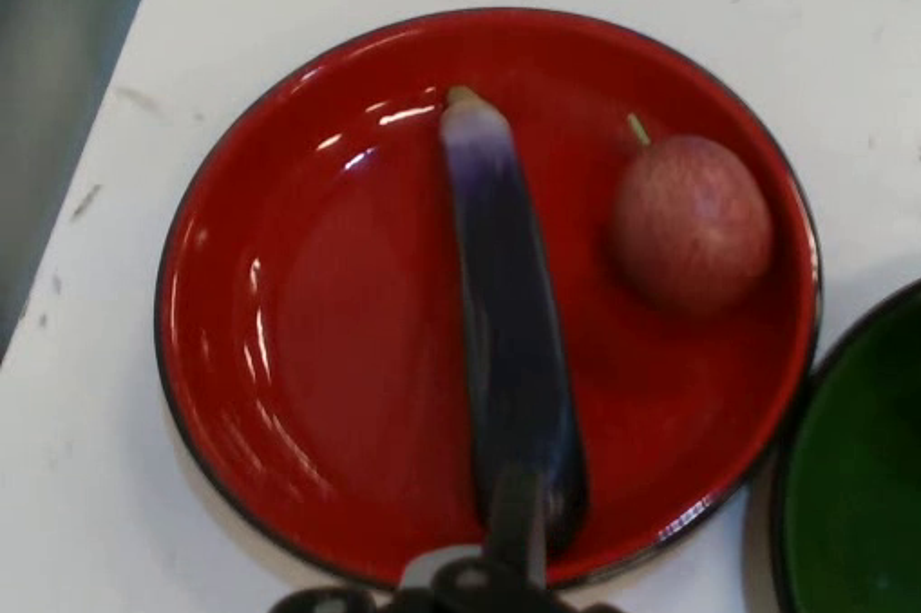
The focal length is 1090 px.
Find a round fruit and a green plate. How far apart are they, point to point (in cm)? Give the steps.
Round fruit: pixel (692, 225), depth ≈ 38.1 cm
Green plate: pixel (867, 554), depth ≈ 37.6 cm
Offset across the image ≈ 12.8 cm
Depth offset = 38.1 − 37.6 = 0.5 cm
Straight-line distance = √(offset across the image² + depth offset²) = √(12.8² + 0.5²) = 12.8 cm
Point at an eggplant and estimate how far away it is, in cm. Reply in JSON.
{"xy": [507, 337], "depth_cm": 38.3}
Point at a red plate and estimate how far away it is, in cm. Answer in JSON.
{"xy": [310, 319], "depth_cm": 43.1}
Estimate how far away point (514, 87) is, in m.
0.466
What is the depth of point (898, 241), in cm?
43.8
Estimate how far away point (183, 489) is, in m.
0.406
